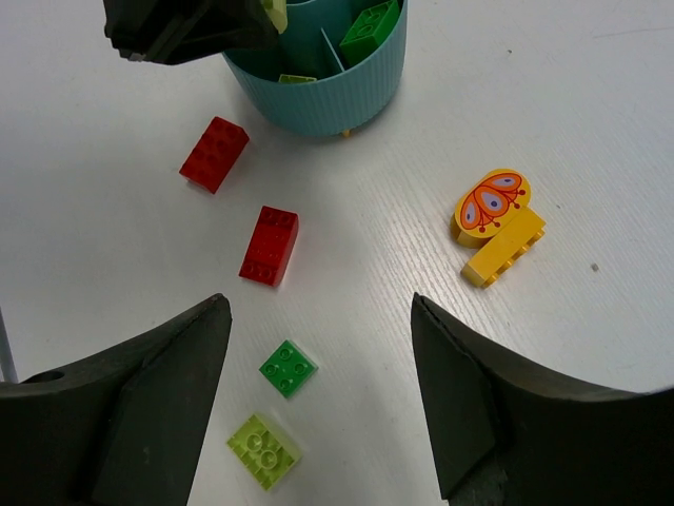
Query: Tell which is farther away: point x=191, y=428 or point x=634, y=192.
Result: Point x=634, y=192.
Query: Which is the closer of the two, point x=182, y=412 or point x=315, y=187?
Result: Point x=182, y=412.
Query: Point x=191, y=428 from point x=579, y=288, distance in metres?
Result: 0.308 m.
